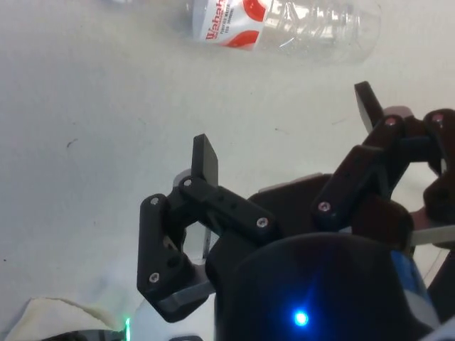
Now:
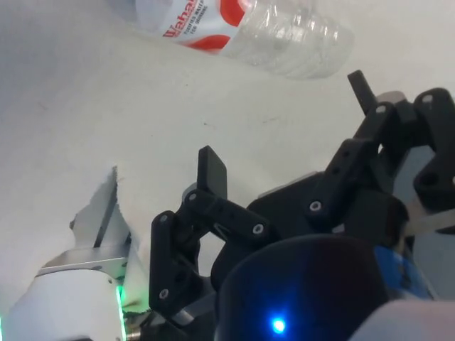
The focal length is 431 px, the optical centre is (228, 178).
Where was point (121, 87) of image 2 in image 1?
[198, 99]
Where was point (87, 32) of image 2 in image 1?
[165, 56]
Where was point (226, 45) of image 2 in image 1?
[257, 39]
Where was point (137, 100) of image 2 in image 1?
[212, 111]
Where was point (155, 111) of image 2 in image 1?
[229, 119]
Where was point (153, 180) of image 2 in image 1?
[240, 188]
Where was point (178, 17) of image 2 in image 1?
[213, 20]
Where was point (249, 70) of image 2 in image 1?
[305, 74]
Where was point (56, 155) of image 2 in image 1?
[157, 164]
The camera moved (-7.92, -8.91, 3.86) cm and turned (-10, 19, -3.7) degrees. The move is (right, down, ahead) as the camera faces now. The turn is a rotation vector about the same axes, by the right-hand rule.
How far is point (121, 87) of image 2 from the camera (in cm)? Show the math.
In image 1: (198, 99)
Lens distortion: small
Without the rotation = (198, 99) rotated by (10, -19, 3.7) degrees = (48, 0)
Disparity in y = 0 - 87 = -87 px
Pixels from centre = 0 - 178 = -178 px
Depth = (focal length * move down - pixels from centre * move ahead) / disparity = (431 * (-8.91) - (-178) * 3.86) / (-87) = (-3840.21 - (-687.08)) / (-87) = -3153.13 / (-87) = 36.2 cm
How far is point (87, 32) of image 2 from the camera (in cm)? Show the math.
In image 1: (165, 56)
Lens distortion: small
Without the rotation = (165, 56) rotated by (10, -19, 3.7) degrees = (7, -61)
Disparity in y = -61 - 32 = -93 px
Pixels from centre = -61 - 178 = -239 px
Depth = (focal length * move down - pixels from centre * move ahead) / disparity = (431 * (-8.91) - (-239) * 3.86) / (-93) = (-3840.21 - (-922.54)) / (-93) = -2917.67 / (-93) = 31.4 cm
